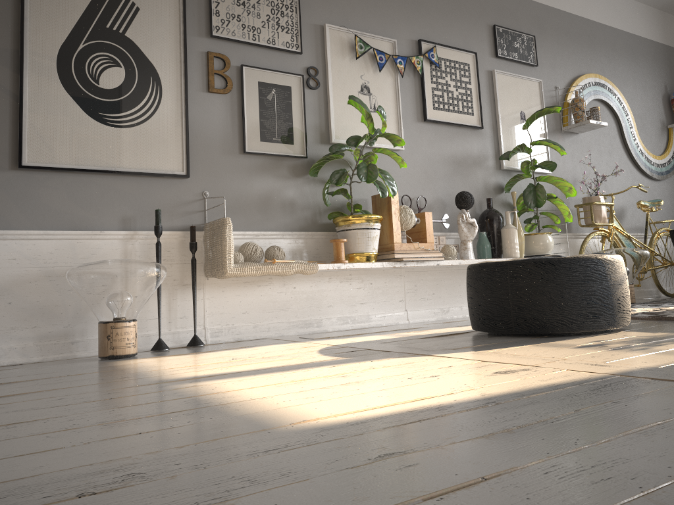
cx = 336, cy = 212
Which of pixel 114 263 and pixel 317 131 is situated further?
pixel 317 131

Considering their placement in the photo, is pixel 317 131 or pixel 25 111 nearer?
pixel 25 111

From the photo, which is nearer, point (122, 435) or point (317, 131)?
point (122, 435)

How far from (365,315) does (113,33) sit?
2.16 metres

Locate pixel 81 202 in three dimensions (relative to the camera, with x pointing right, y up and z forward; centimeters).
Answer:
(-125, 5, 285)

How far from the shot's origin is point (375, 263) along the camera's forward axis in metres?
3.37

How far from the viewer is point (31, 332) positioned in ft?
8.71

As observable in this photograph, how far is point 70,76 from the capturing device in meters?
2.87

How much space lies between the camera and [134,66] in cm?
305

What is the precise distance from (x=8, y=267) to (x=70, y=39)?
3.78 feet

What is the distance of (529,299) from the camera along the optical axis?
2493mm

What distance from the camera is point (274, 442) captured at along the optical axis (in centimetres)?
102

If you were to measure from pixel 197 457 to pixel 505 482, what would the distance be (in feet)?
1.61

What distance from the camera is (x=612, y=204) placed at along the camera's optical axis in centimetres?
478

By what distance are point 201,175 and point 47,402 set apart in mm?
1791

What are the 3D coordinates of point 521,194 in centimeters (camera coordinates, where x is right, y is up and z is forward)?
(143, 14, 450)

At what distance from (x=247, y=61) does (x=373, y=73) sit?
915 mm

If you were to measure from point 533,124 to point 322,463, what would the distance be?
436 centimetres

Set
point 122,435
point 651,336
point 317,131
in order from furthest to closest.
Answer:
1. point 317,131
2. point 651,336
3. point 122,435

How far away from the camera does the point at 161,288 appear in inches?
118

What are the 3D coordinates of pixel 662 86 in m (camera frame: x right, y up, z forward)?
(3.37, 1.31, 6.04)

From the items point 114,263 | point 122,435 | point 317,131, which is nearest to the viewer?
point 122,435

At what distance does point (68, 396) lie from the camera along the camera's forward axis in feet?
5.34
